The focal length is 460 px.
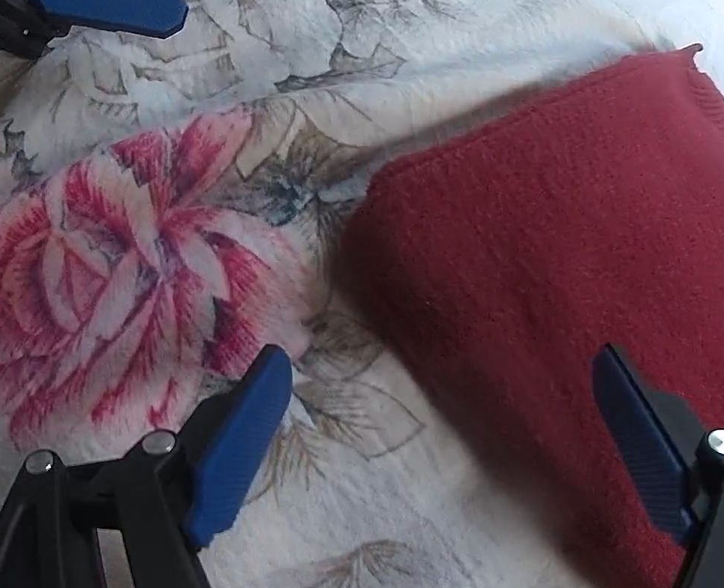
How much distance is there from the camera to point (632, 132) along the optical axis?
6.62 inches

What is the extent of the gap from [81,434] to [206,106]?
13.3 cm

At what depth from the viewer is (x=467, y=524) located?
0.150 meters

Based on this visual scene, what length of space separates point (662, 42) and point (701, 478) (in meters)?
0.311

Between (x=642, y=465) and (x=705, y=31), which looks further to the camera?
(x=705, y=31)

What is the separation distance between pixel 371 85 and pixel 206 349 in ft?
0.410

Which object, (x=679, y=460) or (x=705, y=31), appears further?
(x=705, y=31)

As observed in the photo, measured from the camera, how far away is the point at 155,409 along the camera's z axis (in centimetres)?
14.3

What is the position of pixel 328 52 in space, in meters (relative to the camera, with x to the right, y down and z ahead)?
(-0.018, -0.105, 0.183)

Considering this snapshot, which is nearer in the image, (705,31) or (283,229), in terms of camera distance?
(283,229)

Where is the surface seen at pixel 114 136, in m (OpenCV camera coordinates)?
(-0.102, -0.058, 0.159)

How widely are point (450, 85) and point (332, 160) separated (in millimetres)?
66

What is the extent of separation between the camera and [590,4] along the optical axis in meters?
0.223

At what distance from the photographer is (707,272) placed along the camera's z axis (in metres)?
0.157

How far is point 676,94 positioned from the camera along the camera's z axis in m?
0.193

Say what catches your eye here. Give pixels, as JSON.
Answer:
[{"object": "dark red knitted garment", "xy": [593, 267]}]

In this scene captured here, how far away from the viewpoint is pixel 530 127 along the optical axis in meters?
0.160

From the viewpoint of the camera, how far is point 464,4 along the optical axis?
19.7 cm
